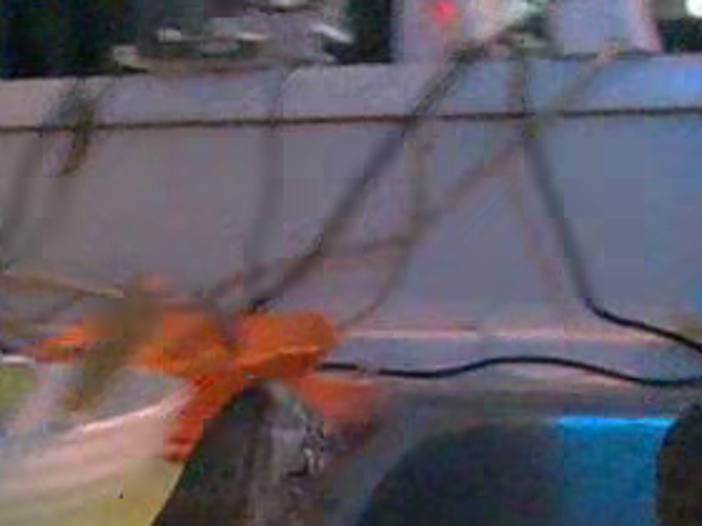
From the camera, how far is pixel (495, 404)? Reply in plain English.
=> Roughly 65.4 centimetres from the viewpoint.
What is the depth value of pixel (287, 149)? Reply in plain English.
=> Approximately 76.5 centimetres.
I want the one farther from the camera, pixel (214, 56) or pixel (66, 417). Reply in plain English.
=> The farther one is pixel (214, 56).
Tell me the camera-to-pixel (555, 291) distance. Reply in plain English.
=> Around 73.2 centimetres.
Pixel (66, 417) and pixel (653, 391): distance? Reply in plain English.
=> Roughly 42.9 centimetres.
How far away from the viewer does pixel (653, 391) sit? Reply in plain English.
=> Somewhere near 67.6 centimetres.
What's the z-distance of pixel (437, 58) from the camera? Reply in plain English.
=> Pixel (437, 58) sits about 77.6 centimetres away.
